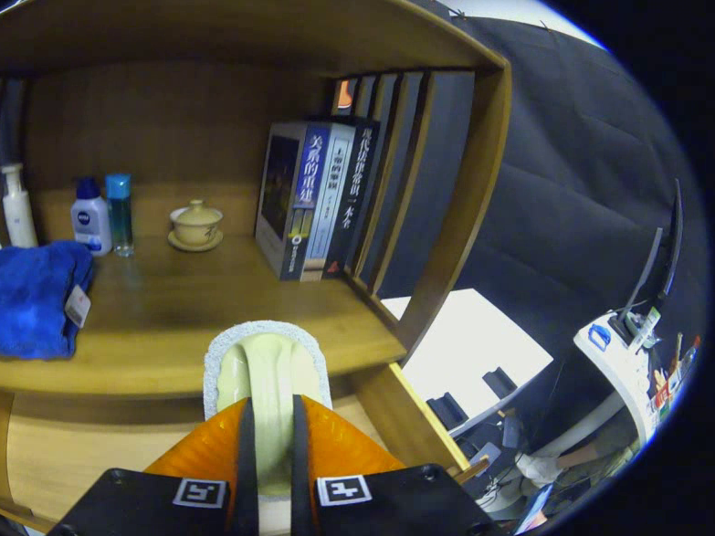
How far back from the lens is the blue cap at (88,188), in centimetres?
It's about 28.3 cm away.
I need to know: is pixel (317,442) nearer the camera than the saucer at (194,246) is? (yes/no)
Yes
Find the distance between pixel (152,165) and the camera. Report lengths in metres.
It's about 0.382 m away.
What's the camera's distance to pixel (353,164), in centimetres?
The depth is 37.0 cm.
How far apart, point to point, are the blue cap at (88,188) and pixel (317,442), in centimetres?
~46.0 cm
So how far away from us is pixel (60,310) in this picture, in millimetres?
Close to 169 mm.
